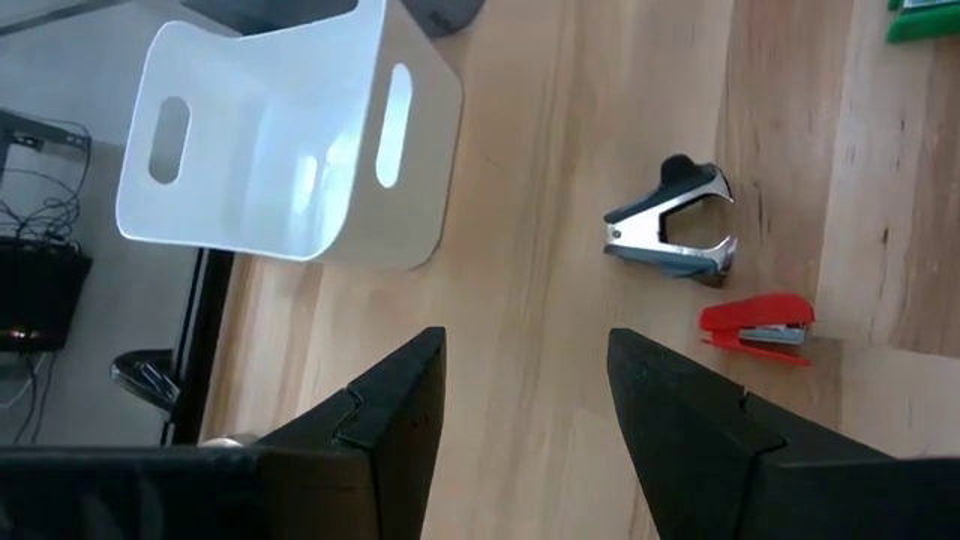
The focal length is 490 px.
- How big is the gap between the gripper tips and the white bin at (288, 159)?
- ~29.8 cm
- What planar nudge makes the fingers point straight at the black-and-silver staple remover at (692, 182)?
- right 7.2 cm; up 2.4 cm
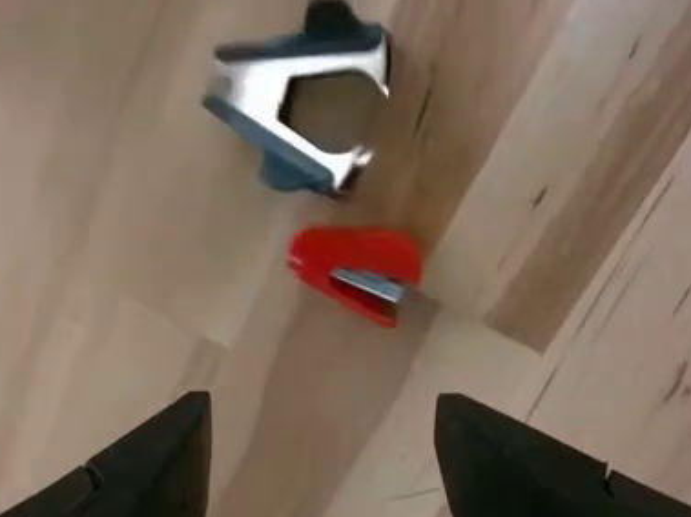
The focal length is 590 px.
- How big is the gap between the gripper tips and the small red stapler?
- ~7.5 cm
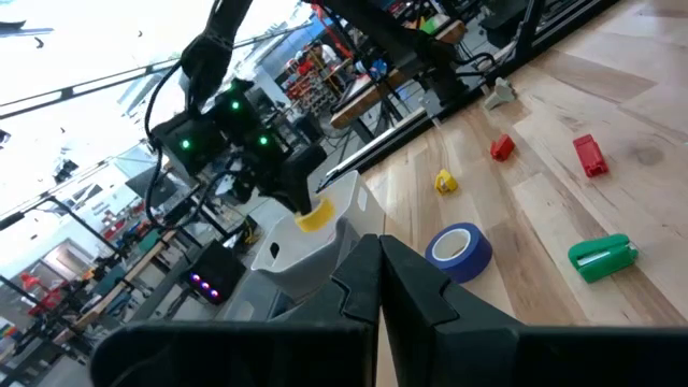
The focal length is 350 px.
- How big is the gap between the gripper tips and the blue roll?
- ~26.1 cm
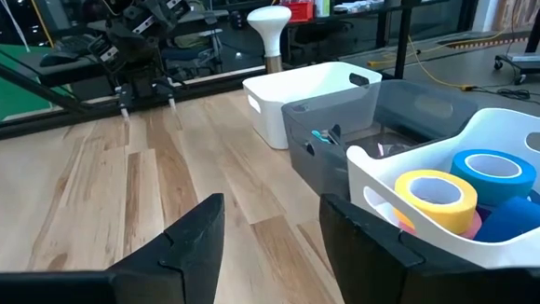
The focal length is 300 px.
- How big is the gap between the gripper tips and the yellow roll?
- ~21.2 cm
